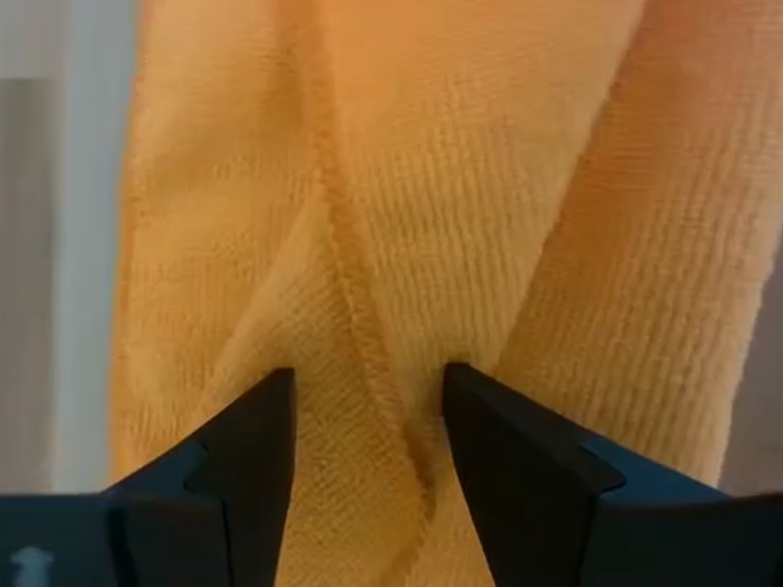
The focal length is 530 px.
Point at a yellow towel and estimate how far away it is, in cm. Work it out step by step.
Pixel: (449, 177)
Edge pixels: (118, 291), (759, 291)
Size in the image = 759 − 118 = 641 px
Real size ≈ 13.1 cm
Depth = focal length × real size ÷ size in the image = 530 × 13.1 ÷ 641 = 10.8 cm
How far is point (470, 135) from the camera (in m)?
0.102
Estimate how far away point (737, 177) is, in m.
0.091
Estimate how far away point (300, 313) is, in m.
0.113
